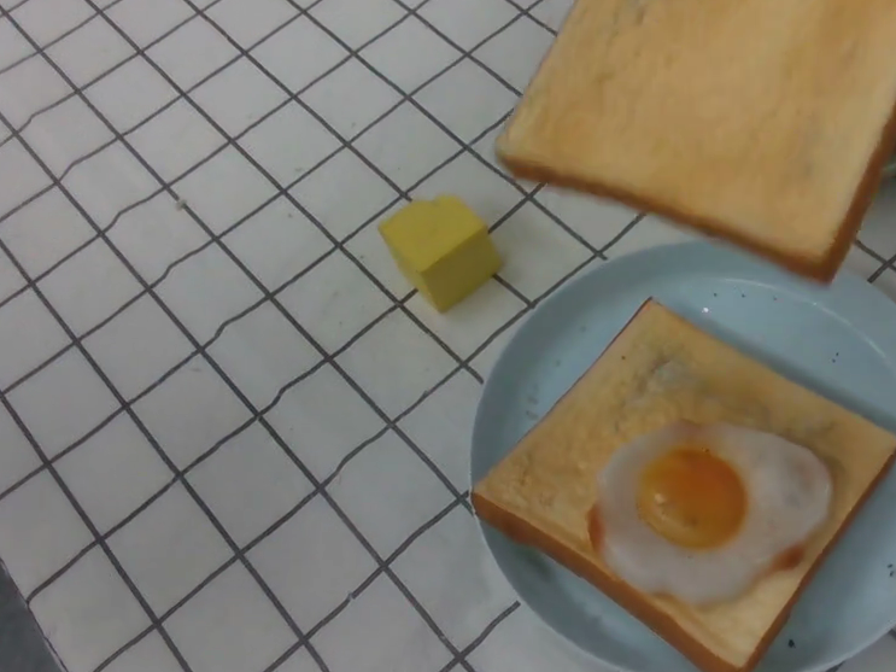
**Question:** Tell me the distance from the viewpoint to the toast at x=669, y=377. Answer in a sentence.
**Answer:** The camera is separated from the toast at x=669, y=377 by 0.430 meters.

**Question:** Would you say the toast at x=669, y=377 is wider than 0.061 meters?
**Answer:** yes

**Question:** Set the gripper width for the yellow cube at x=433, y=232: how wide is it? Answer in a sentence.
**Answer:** To grasp the yellow cube at x=433, y=232, the gripper must open about 0.040 meters.

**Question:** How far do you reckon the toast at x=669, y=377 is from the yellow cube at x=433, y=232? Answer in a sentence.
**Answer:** The distance from the toast at x=669, y=377 to the yellow cube at x=433, y=232 is 0.122 meters.

